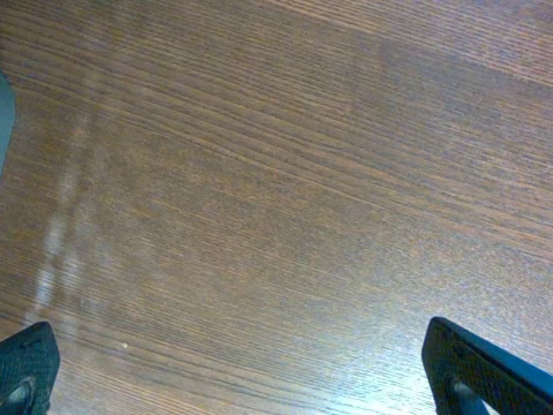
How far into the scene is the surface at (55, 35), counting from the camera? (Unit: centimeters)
24.9
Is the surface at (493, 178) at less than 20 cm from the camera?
nope
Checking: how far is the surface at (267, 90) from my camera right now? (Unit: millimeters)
255
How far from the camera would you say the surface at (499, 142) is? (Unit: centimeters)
25.9
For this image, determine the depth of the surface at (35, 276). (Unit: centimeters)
25.8
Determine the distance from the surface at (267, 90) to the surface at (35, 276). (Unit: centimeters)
21.5
